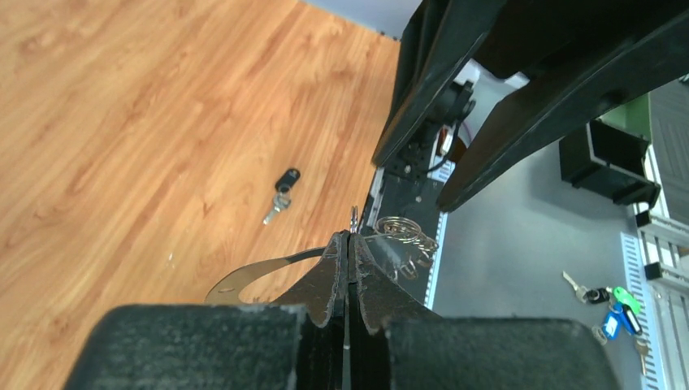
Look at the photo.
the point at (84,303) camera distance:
384 millimeters
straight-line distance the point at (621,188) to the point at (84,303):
843 millimeters
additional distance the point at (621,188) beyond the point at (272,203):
142 millimeters
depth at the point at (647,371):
519 millimeters
